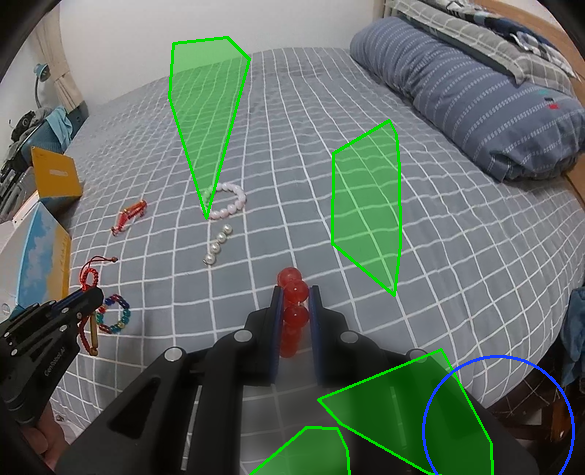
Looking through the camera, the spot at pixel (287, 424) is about fifteen centimetres away.
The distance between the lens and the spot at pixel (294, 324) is eleven centimetres.
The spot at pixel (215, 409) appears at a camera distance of four centimetres.
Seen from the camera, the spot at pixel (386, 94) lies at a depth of fifty-seven centimetres.
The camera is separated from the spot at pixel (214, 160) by thirty-seven centimetres.
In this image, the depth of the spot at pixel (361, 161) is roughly thirty-four centimetres.
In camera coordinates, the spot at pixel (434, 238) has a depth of twenty-five centimetres.
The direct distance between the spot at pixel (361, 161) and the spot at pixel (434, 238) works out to seventeen centimetres.
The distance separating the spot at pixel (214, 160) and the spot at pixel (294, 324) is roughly thirty-six centimetres.
